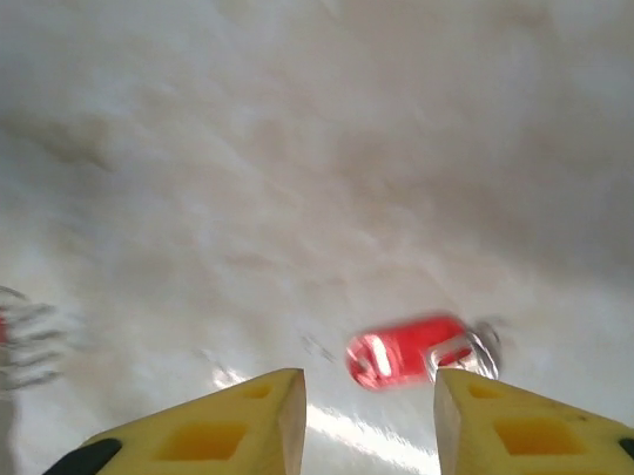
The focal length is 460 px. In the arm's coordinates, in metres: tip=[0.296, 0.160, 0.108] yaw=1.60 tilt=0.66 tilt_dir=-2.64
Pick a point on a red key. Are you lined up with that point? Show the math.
Red key: pixel (403, 352)
Where the gripper would land, going straight down: (444, 336)
Error right in the image ~ -0.016 m
Error up in the image ~ -0.007 m
Image right, in the arm's axes = (cos(yaw), sin(yaw)) = (cos(1.60), sin(1.60)) = (-0.029, 1.000)
Image up, in the arm's axes = (-sin(yaw), cos(yaw)) = (-1.000, -0.029)
Move = error right * image right + error up * image up = -0.016 * (-0.029, 1.000) + (-0.007) * (-1.000, -0.029) = (0.007, -0.016) m
New position = tip + move = (0.296, 0.160) + (0.007, -0.016) = (0.303, 0.144) m
Length of the move = sqrt(0.007**2 + (-0.016)**2) = 0.017 m
Lined up (within 0.02 m)? 0.017 < 0.02, so yes
